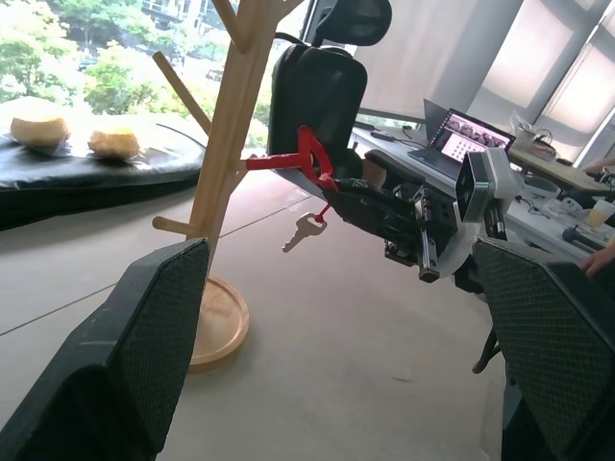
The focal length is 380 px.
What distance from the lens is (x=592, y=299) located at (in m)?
0.066

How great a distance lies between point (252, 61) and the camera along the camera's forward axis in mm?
243

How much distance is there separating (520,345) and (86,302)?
0.355 meters

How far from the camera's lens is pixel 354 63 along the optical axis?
1200 mm

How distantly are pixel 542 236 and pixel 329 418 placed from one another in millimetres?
1276

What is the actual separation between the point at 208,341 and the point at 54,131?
0.381 meters

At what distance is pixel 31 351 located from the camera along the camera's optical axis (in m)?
0.280

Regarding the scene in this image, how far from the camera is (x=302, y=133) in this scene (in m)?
0.246

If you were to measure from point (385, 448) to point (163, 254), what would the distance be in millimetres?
306

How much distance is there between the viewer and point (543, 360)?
7.2 centimetres

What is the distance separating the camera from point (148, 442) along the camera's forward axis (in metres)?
0.067

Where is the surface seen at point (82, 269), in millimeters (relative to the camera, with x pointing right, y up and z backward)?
(-222, -37, -369)

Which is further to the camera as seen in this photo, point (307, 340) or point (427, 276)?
point (307, 340)

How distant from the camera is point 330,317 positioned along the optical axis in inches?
16.93

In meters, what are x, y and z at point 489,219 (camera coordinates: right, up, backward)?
(0.116, 0.008, -0.242)

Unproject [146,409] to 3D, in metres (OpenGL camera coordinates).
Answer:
(-0.028, -0.031, -0.065)

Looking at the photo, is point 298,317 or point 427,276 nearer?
point 427,276

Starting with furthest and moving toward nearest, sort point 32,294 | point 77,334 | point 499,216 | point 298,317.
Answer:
1. point 298,317
2. point 32,294
3. point 499,216
4. point 77,334

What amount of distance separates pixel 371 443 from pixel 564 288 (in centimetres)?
29.5

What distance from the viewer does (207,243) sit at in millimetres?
97

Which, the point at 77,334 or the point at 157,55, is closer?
the point at 77,334

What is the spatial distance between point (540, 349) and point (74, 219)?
479 millimetres

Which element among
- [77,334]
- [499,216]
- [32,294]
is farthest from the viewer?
[32,294]
